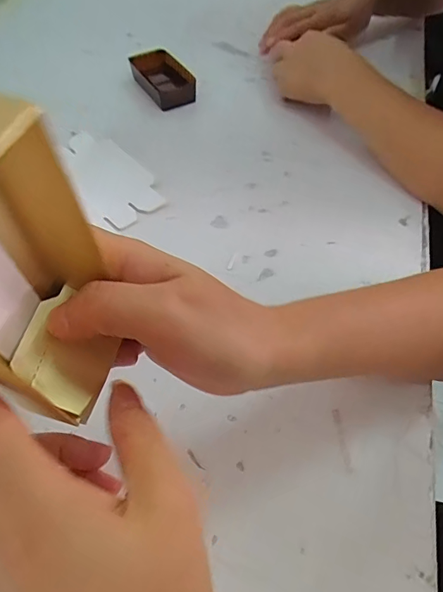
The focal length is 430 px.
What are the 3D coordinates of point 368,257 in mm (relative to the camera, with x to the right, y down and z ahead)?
(120, -31, 349)

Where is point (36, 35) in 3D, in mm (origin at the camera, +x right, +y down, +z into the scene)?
(-407, -572, 943)

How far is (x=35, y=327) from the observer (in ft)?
0.539

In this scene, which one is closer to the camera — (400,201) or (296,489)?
(296,489)

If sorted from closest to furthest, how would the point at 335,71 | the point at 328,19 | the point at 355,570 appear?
the point at 355,570
the point at 335,71
the point at 328,19

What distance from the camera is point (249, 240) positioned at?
1.198ft

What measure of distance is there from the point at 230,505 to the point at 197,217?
239 mm

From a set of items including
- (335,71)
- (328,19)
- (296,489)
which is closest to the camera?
(296,489)

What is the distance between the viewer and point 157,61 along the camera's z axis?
0.550 meters

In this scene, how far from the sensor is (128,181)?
41.3 centimetres

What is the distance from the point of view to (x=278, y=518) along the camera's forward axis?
23.7 cm

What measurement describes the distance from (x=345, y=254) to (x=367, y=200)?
71 millimetres

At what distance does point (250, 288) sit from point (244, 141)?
0.198 m

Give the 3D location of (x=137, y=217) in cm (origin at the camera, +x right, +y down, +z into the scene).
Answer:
(-7.6, -7.1, 38.7)

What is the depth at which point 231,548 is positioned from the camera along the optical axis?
22.8 cm

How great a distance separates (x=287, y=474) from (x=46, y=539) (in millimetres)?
164

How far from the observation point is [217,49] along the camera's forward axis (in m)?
0.592

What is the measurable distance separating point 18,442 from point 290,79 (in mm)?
474

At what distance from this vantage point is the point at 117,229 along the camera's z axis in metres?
0.381

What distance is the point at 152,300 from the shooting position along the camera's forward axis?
151 millimetres

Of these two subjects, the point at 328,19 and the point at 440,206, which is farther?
the point at 328,19

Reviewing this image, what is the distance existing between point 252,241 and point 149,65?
0.339 meters

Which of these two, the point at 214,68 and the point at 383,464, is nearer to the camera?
the point at 383,464
